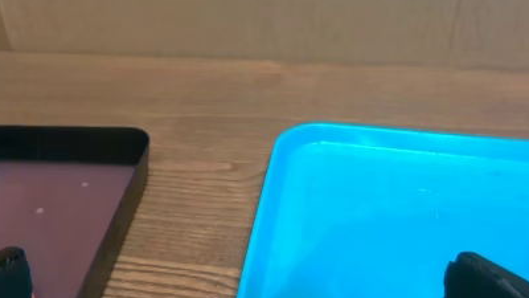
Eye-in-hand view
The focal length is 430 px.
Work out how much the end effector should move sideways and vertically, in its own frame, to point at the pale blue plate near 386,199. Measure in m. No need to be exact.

0.12 meters right; 0.14 meters down

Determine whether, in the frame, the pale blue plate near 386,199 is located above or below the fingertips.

Above

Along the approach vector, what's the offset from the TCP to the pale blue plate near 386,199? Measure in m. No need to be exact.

About 0.22 meters

